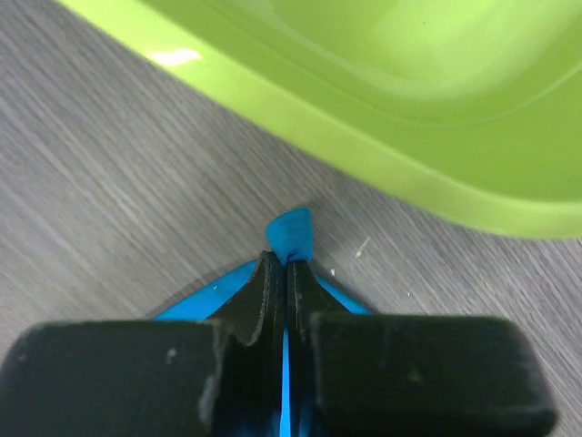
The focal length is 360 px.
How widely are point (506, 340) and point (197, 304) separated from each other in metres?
0.143

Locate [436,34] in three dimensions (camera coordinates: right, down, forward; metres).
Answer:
(0.054, -0.070, 0.133)

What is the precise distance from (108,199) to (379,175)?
0.127 meters

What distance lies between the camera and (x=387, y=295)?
16.5 cm

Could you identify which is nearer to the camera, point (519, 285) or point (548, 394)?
point (548, 394)

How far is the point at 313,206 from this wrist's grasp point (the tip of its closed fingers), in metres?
0.028

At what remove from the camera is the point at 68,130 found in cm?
14.5

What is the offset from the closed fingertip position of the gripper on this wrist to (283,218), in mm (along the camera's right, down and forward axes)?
(0, -19, 3)

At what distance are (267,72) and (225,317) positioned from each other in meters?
0.054

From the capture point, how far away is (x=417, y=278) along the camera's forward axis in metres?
0.163

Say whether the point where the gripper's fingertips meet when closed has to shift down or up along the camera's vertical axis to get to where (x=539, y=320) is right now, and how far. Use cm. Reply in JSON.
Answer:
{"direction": "down", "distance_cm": 2.9}

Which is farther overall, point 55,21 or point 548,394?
point 55,21

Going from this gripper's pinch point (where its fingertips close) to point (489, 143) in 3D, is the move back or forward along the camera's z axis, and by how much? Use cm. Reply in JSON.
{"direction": "back", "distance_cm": 3.9}

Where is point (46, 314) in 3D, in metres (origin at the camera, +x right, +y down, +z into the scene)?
(-0.116, 0.045, 0.168)

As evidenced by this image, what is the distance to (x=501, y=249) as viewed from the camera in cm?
15.9

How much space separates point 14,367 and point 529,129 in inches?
5.23

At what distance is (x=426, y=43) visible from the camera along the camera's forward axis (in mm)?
134

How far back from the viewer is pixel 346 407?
3.1 cm

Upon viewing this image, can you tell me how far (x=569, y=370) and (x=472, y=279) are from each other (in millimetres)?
75

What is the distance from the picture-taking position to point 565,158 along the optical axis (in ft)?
0.293

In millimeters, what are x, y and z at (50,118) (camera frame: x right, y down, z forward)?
(-98, -41, 144)

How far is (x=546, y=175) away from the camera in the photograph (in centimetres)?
8.4

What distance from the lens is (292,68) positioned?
12.9 cm

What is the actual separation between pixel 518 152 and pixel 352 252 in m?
0.078

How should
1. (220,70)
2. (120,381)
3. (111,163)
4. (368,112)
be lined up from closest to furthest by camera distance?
(120,381) → (220,70) → (368,112) → (111,163)

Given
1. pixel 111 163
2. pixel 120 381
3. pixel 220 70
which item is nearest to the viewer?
pixel 120 381

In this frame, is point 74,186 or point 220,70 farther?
point 74,186
